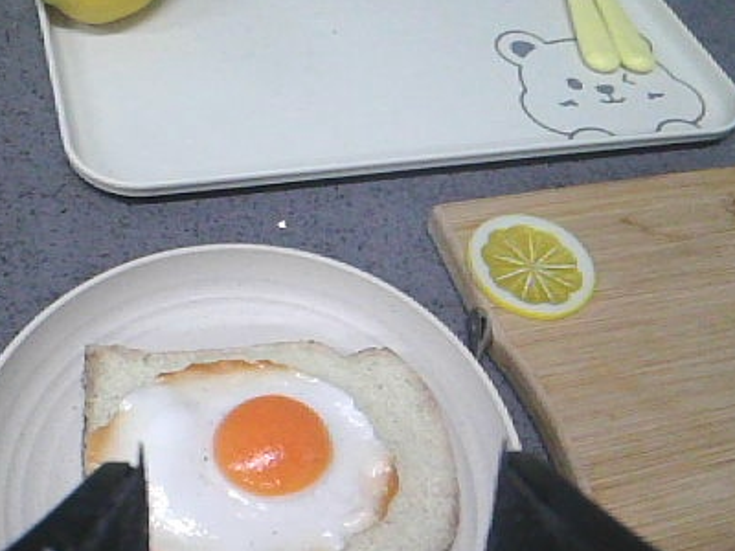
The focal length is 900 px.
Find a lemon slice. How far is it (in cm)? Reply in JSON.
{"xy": [531, 267], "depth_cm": 39.9}
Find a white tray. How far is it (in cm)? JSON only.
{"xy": [333, 41], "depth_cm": 51.0}
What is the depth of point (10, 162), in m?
0.419
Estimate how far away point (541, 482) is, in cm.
10.5
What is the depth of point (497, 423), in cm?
34.0
